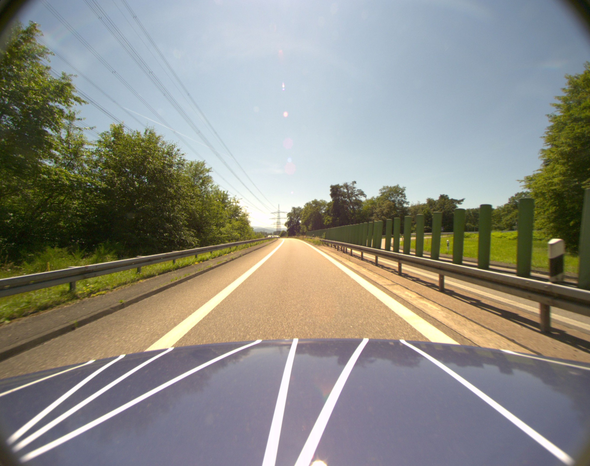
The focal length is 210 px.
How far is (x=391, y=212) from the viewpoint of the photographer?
200 ft

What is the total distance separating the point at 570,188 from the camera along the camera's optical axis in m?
17.6

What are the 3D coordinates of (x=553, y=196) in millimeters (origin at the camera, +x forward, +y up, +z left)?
(15491, 2898, -19212)

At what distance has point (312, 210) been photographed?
72028mm

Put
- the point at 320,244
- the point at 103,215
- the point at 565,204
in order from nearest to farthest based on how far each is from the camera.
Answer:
the point at 103,215 → the point at 565,204 → the point at 320,244

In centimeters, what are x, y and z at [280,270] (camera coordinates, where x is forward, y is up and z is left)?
(919, -156, 70)

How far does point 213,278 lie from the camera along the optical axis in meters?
8.00

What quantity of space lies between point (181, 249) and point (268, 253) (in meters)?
6.77

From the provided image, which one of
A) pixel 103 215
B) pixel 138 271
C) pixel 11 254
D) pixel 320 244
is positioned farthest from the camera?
pixel 320 244

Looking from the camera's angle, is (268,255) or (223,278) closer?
(223,278)

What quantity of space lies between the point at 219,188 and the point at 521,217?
2390 centimetres

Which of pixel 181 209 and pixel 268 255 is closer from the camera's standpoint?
pixel 268 255

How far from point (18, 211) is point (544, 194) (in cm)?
3551

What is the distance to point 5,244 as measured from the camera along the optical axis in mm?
11284

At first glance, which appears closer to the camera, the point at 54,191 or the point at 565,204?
the point at 54,191

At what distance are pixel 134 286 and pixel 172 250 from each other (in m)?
10.1

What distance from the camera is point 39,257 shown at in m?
8.86

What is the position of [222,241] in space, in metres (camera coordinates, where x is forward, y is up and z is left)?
(22.69, -0.65, 8.03)

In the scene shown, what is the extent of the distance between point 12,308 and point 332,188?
61.5m

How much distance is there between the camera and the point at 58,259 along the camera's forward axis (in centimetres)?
861

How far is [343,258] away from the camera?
12693 mm

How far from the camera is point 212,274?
881cm

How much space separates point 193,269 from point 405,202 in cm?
7343
